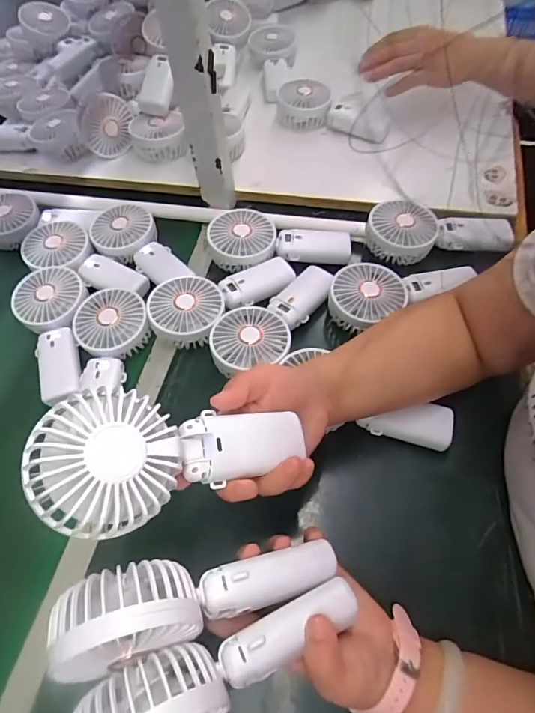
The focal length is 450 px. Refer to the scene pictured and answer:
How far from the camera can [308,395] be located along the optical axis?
0.361m

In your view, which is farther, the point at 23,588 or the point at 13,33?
the point at 13,33

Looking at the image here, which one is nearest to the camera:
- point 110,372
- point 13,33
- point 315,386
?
point 315,386

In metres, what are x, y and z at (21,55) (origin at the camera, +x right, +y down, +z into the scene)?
(-0.471, -0.577, 0.855)

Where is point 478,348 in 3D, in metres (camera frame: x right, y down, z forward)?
(0.208, -0.008, 0.441)

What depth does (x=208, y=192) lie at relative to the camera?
2.076ft

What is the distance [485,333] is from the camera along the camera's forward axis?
0.442 metres

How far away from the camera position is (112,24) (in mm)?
735

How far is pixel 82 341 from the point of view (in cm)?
52.0

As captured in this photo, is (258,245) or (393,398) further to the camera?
(258,245)

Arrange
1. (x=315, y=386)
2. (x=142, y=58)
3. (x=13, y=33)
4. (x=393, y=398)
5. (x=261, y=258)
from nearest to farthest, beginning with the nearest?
1. (x=315, y=386)
2. (x=393, y=398)
3. (x=261, y=258)
4. (x=142, y=58)
5. (x=13, y=33)

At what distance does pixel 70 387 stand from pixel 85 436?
0.281 metres

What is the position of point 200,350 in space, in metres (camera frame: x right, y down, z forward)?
(-0.079, -0.007, 0.526)

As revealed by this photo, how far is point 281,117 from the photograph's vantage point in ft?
2.308

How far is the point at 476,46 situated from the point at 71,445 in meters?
0.728

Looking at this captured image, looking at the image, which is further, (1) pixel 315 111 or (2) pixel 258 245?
(1) pixel 315 111

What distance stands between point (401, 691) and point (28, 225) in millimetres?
679

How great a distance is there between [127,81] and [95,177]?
15.3 cm

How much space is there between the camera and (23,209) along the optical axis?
0.629m

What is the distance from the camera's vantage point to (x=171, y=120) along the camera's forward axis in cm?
68.3

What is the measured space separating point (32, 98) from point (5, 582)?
0.723 metres

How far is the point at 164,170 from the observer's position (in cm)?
69.3

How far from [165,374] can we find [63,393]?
114 millimetres
